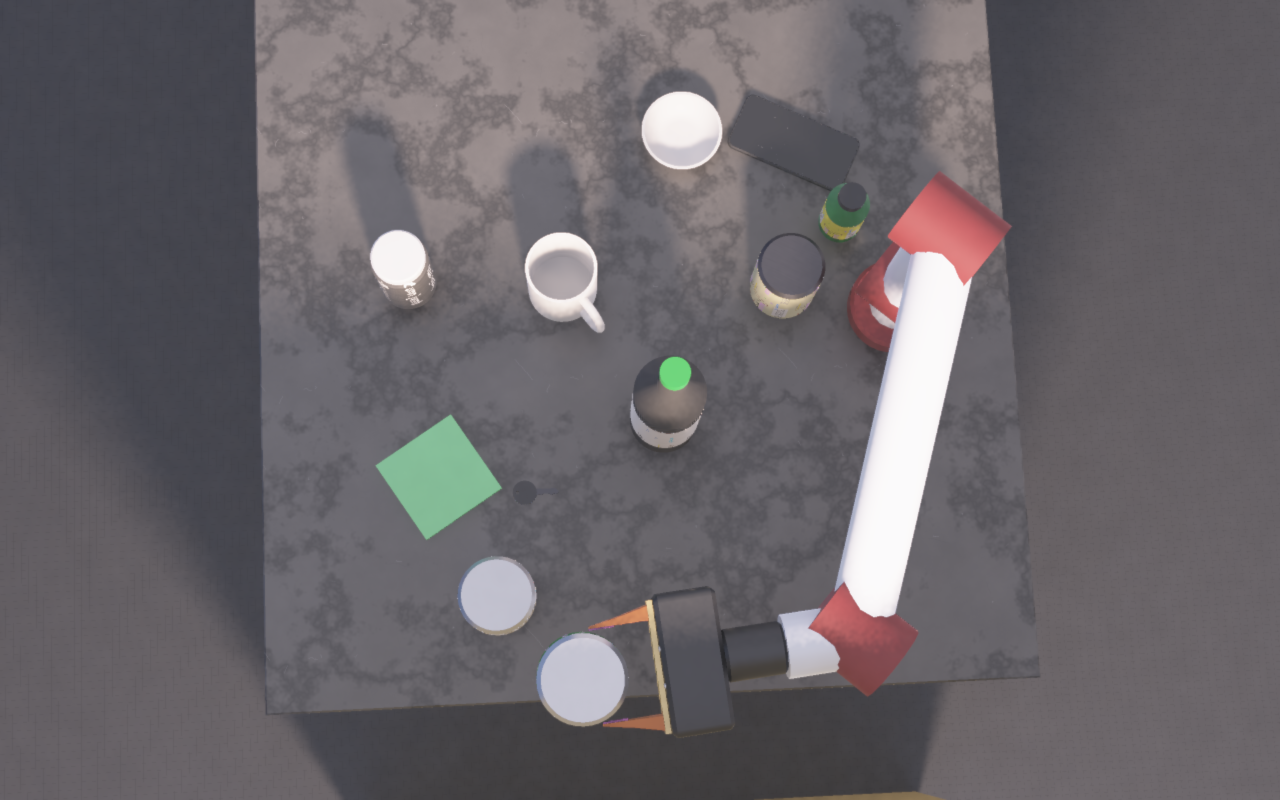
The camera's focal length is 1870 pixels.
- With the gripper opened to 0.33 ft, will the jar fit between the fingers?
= Yes.
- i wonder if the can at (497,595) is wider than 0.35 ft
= No.
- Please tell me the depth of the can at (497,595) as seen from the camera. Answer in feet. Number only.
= 6.7
